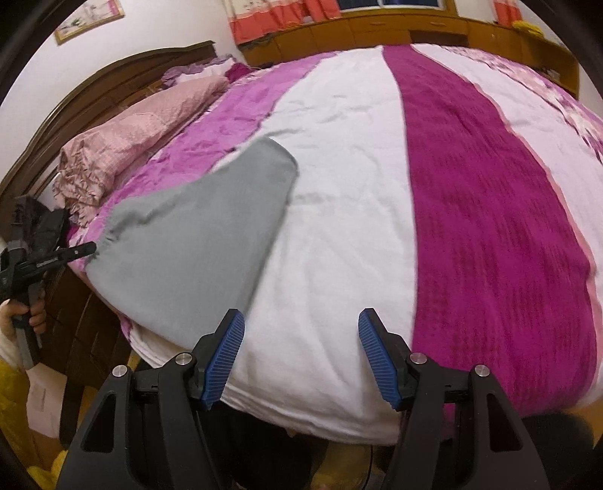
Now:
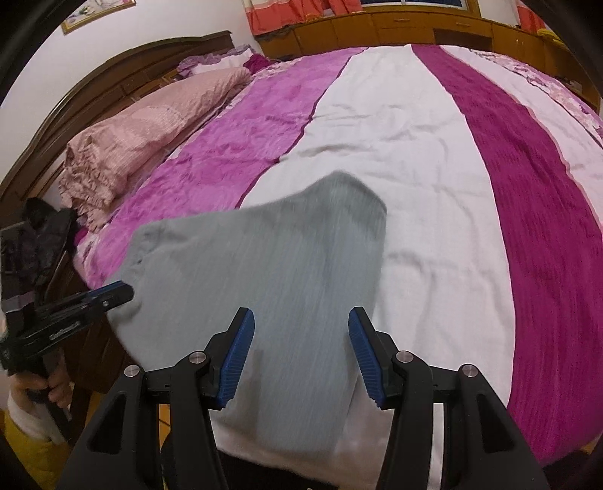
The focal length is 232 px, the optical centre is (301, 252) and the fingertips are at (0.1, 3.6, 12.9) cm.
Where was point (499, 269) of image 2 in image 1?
[400, 195]
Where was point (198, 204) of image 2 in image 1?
[167, 186]
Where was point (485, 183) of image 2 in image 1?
[398, 138]
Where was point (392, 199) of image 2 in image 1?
[309, 160]
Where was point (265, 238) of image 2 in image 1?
[207, 197]
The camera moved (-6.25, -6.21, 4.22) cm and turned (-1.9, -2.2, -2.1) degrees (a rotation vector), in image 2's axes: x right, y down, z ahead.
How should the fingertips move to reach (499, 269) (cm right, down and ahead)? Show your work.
Same point in image 1: (400, 195)
Lens distortion: too large to triangulate
Depth ≈ 12.8 cm
Right of the camera ≈ 15.1 cm
Down from the camera ≈ 1.3 cm
Offset = (right, down, depth) - fingertips = (15.1, 1.3, 12.8) - (0.1, 3.6, 12.9) = (15.0, -2.3, -0.1) cm
Is that point where the fingertips would close? no
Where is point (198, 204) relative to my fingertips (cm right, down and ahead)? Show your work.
Same point in image 1: (167, 186)
Lens distortion: too large to triangulate
Depth ≈ 29.5 cm
Right of the camera ≈ -14.3 cm
Down from the camera ≈ -6.7 cm
Offset = (right, down, depth) - fingertips = (-14.3, -6.7, 29.5) - (0.1, 3.6, 12.9) = (-14.4, -10.3, 16.6) cm
Is that point where the fingertips would close? no
